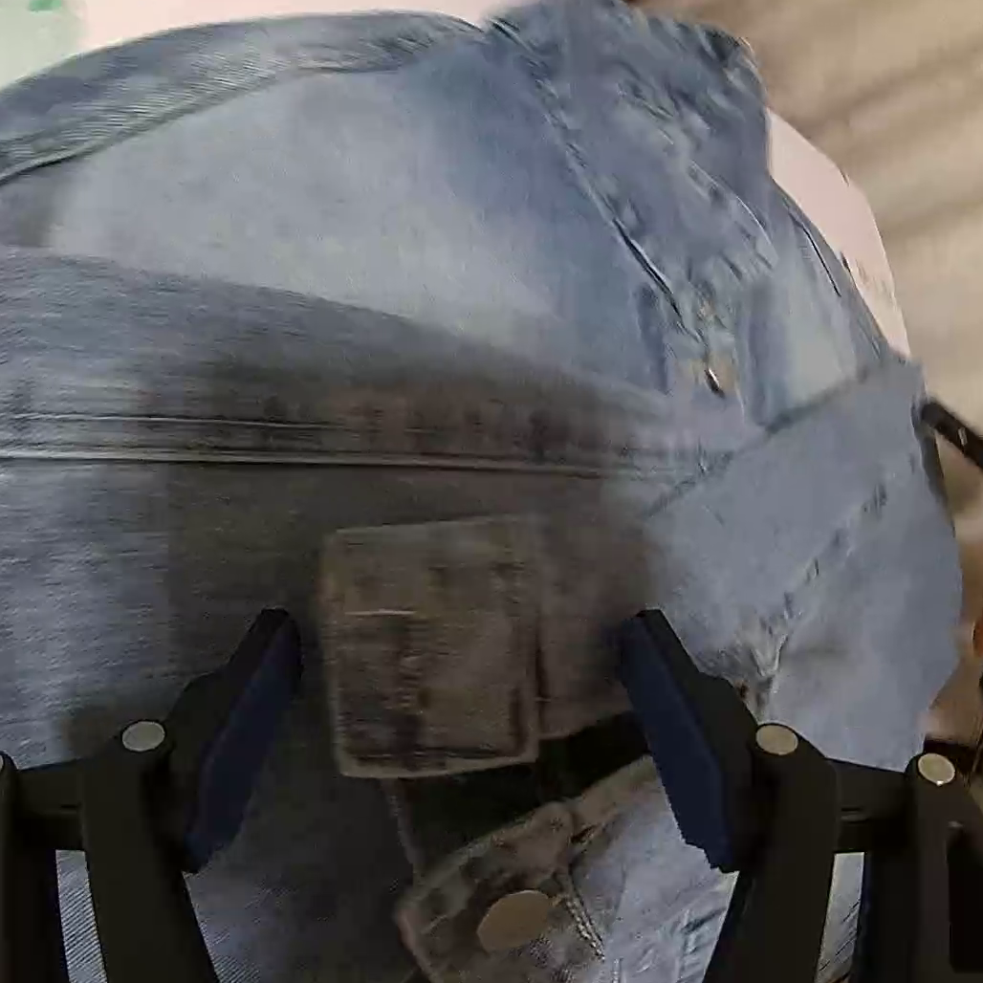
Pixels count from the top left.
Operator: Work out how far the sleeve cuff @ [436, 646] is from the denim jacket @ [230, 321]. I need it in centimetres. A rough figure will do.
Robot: 8cm
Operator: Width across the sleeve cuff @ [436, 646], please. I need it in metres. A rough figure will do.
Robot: 0.04m
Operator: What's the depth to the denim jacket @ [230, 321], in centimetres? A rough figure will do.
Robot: 11cm
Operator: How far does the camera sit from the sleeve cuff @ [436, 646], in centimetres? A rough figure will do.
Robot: 11cm
